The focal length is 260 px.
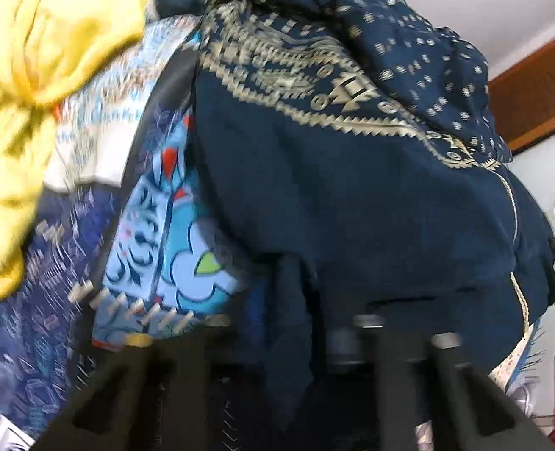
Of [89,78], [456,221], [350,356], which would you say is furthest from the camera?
[89,78]

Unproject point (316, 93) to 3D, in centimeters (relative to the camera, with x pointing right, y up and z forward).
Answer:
(2.6, 9.2, 16.3)

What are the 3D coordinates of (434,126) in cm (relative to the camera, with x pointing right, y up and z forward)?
(13.5, 8.4, 18.2)

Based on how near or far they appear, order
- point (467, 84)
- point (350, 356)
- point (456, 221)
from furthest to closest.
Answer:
point (467, 84) > point (456, 221) > point (350, 356)

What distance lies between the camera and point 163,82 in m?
0.166

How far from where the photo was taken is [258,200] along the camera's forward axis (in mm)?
142

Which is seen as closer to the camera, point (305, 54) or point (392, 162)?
point (392, 162)

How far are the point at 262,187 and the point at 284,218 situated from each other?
22mm

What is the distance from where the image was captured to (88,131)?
0.502ft

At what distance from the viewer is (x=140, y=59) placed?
17.4cm

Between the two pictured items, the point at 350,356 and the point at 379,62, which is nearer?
the point at 350,356

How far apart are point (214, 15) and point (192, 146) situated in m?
0.145

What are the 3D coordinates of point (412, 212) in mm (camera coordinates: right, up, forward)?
(76, 6, 133)

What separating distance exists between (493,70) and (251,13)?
2486mm

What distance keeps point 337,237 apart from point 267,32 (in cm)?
19.1

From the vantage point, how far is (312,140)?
0.150 metres

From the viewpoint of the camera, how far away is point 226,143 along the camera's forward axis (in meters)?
0.149

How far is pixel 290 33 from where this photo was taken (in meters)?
0.191

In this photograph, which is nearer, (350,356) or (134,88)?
(350,356)

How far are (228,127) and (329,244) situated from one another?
0.092 metres

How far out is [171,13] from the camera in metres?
0.191

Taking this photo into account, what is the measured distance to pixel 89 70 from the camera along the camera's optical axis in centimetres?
15.3

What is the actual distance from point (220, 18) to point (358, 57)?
0.430 ft
